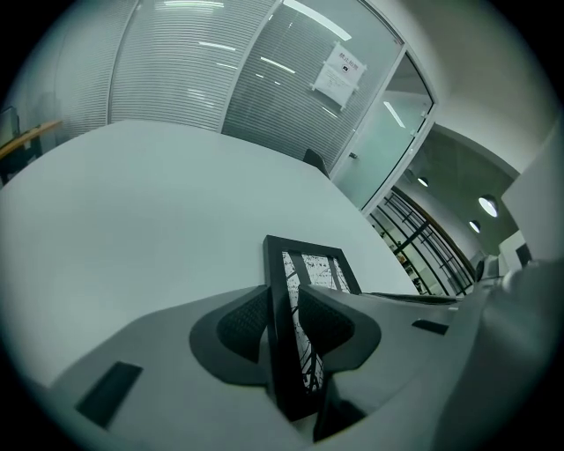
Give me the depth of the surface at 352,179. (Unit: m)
2.071 m

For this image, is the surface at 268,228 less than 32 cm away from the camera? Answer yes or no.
yes

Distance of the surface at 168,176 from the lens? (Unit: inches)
6.7 in

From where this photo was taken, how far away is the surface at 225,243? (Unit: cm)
13.5 cm

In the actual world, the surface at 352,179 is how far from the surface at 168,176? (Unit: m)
2.434 m

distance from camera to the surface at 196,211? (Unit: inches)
5.8 in

